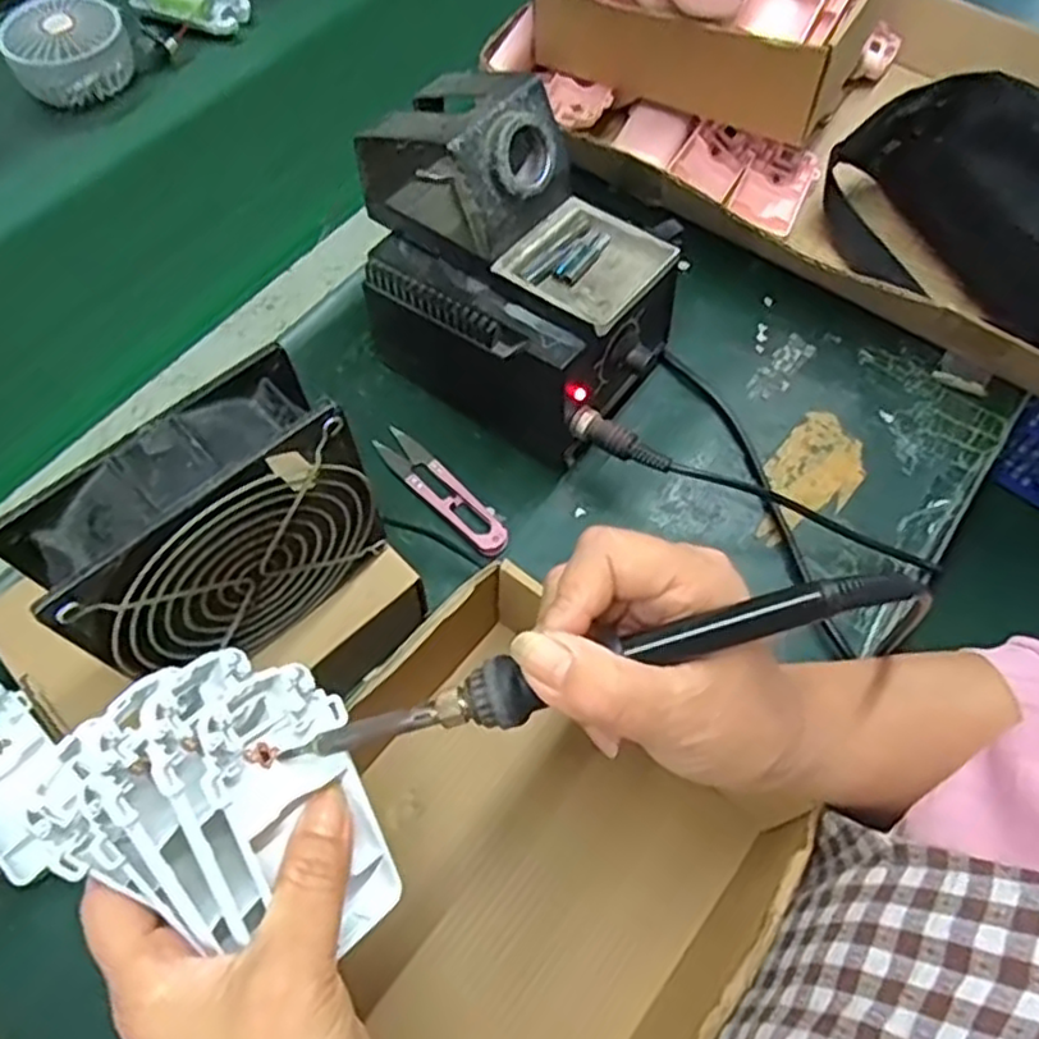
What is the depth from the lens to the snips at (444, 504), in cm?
46.4
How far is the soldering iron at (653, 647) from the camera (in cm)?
26.2
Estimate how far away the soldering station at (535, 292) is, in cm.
44.3
